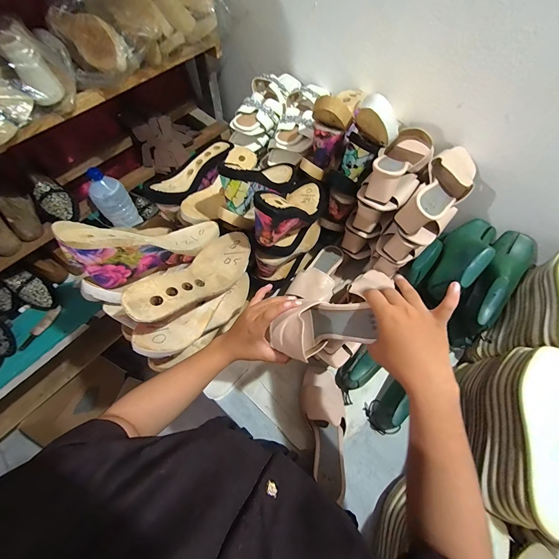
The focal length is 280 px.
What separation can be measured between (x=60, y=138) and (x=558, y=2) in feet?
3.485

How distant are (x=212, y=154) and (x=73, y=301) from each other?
620 millimetres

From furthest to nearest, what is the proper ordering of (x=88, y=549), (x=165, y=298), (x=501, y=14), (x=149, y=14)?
(x=149, y=14) → (x=501, y=14) → (x=165, y=298) → (x=88, y=549)

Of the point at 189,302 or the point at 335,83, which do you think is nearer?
the point at 189,302

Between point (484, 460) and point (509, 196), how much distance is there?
1.642ft

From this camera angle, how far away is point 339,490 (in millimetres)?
471

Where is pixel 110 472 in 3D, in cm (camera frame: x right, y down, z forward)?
(-12.6, 14.4, 20.5)

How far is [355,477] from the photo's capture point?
0.533 meters

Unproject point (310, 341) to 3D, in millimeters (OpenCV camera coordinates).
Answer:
(49, 99, 439)

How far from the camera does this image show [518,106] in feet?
1.558

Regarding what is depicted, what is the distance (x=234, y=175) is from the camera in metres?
0.439

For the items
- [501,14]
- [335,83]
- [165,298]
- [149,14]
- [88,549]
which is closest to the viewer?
[88,549]

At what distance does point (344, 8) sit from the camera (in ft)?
1.849

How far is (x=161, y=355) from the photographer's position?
1.313 ft

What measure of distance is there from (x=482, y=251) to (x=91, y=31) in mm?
888

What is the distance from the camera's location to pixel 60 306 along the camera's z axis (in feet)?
2.690

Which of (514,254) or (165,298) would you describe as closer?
(165,298)

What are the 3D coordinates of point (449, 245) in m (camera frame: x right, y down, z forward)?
(0.384, -0.077, 0.624)

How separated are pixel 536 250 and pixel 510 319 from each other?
17.1 cm

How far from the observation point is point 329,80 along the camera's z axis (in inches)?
26.26

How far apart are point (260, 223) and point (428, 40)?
47.4 cm

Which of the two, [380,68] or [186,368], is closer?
[186,368]

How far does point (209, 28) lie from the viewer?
2.259 feet
